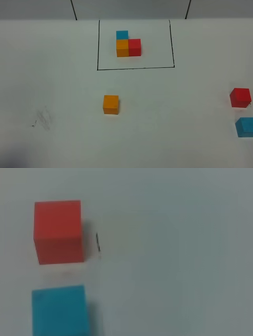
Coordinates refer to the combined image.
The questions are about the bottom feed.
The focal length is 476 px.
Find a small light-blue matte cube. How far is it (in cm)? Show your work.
Position in the image: (61, 322)
Edges: (32, 325), (90, 318)
Apparent size = sqrt((90 - 32)**2 + (325 - 318)**2) = 58 px
Actual size ~ 4.1 cm
Distance from the camera = focal length * actual size / apparent size = 476 * 4.1 / 58 = 33.6 cm
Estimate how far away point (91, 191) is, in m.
0.47
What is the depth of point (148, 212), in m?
0.46
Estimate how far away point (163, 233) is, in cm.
44.2
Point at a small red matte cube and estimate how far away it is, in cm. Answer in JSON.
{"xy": [59, 231], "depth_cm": 39.1}
